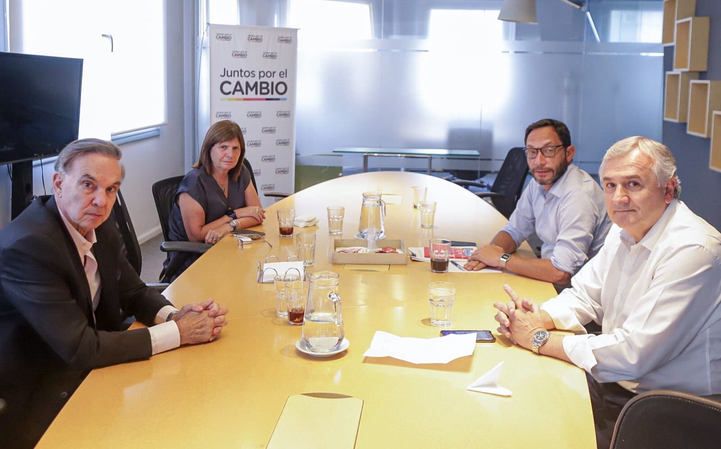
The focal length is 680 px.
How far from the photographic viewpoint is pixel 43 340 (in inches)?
74.4

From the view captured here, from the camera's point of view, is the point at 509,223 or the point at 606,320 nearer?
the point at 606,320

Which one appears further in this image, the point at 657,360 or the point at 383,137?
the point at 383,137

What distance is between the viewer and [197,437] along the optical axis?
4.30 ft

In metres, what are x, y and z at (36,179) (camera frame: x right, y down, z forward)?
(-2.13, -0.30, 4.44)

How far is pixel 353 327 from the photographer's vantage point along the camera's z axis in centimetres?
194

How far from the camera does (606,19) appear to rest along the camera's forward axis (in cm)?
738

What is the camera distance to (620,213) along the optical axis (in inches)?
75.8

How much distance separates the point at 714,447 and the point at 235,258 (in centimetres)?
203

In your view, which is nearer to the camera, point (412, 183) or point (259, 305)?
point (259, 305)

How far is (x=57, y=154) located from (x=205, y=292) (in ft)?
8.16

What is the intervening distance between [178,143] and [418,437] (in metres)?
6.62

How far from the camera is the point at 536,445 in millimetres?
1307

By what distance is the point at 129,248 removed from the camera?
306 centimetres

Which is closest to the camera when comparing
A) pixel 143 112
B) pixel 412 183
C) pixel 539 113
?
pixel 412 183

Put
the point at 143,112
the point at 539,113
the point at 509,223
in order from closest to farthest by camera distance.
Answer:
the point at 509,223
the point at 143,112
the point at 539,113

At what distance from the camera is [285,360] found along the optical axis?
168 centimetres

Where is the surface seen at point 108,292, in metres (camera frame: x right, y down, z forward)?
(-0.82, 0.22, 2.19)

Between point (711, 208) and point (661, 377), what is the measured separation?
3529 millimetres

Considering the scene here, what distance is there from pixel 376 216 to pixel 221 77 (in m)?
4.00

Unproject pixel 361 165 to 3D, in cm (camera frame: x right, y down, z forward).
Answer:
(1, -69, 791)

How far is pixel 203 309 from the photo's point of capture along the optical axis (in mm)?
1867

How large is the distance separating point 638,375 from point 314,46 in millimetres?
6422
